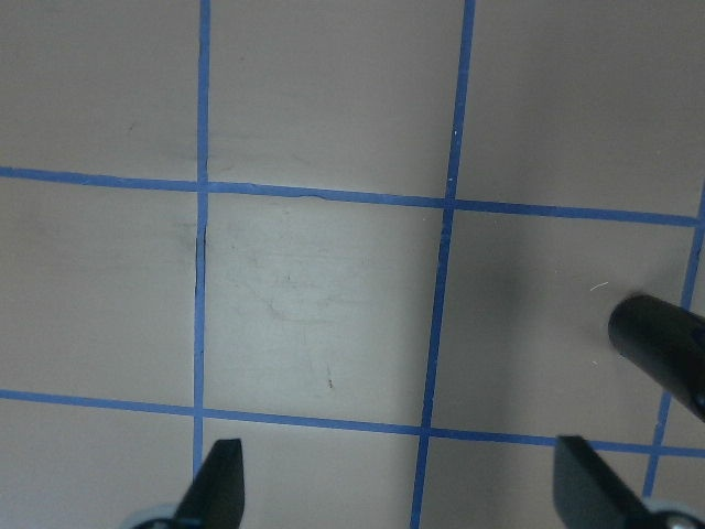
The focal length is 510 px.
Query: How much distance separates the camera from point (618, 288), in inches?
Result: approx. 19.7 inches
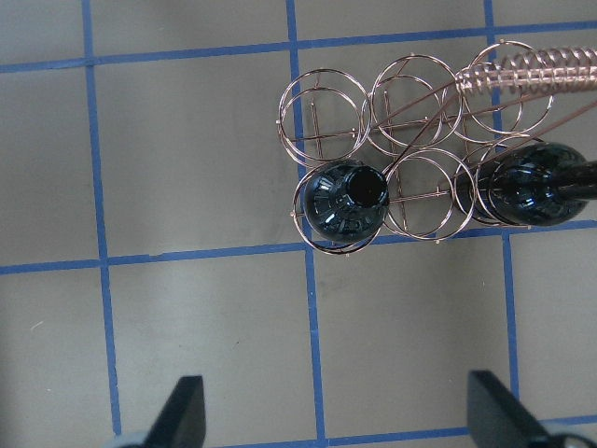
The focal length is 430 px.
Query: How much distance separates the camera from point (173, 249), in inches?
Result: approx. 20.3 inches
